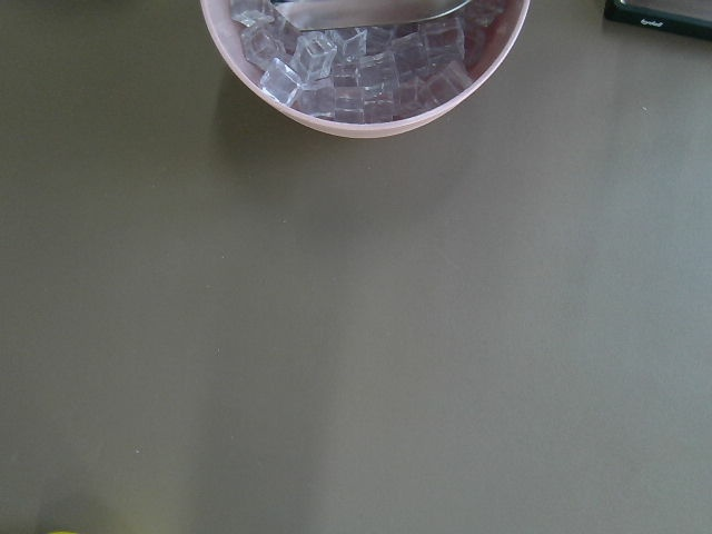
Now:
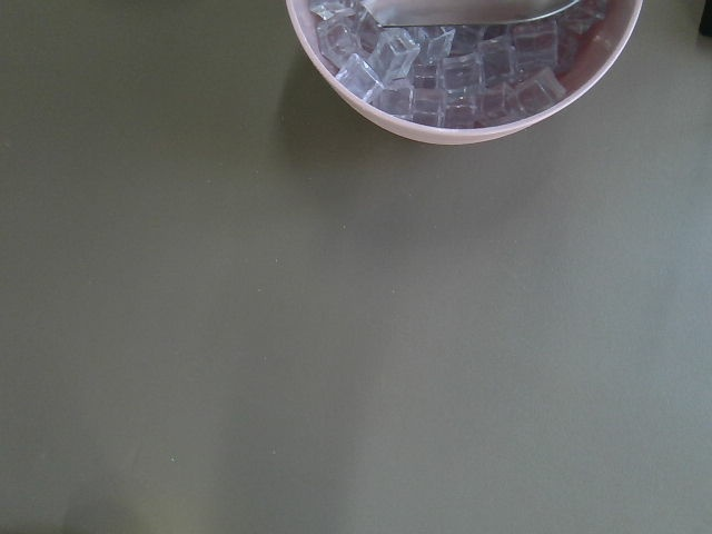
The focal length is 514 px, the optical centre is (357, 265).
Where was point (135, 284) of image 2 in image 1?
[89, 288]
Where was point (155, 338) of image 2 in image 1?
[112, 338]
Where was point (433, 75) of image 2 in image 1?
[350, 73]
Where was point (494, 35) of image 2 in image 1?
[407, 32]
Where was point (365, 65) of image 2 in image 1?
[286, 68]
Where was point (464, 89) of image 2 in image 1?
[382, 85]
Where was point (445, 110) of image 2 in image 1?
[364, 106]
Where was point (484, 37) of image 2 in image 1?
[396, 35]
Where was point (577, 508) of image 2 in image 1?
[515, 466]
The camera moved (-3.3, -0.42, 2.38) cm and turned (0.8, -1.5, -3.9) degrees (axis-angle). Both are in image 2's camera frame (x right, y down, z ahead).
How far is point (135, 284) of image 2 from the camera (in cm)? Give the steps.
Match in image 1: (89, 288)
Lens distortion: small
With the camera's turn undone = (89, 288) rotated by (-0.8, 1.5, 3.9) degrees = (105, 277)
Disparity in x = 105 − 135 = -30 px
Pixels from centre = 105 − 357 = -252 px
Depth = (focal length × move right − pixels from centre × move ahead) / disparity = (514 × (-3.3) − (-252) × 2.38) / (-30) = (-1696.2 − (-599.76)) / (-30) = -1096.44 / (-30) = 36.5 cm
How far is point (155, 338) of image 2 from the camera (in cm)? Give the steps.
Match in image 1: (112, 338)
Lens distortion: small
With the camera's turn undone = (112, 338) rotated by (-0.8, 1.5, 3.9) degrees = (123, 328)
Disparity in x = 123 − 155 = -32 px
Pixels from centre = 123 − 357 = -234 px
Depth = (focal length × move right − pixels from centre × move ahead) / disparity = (514 × (-3.3) − (-234) × 2.38) / (-32) = (-1696.2 − (-556.92)) / (-32) = -1139.28 / (-32) = 35.6 cm
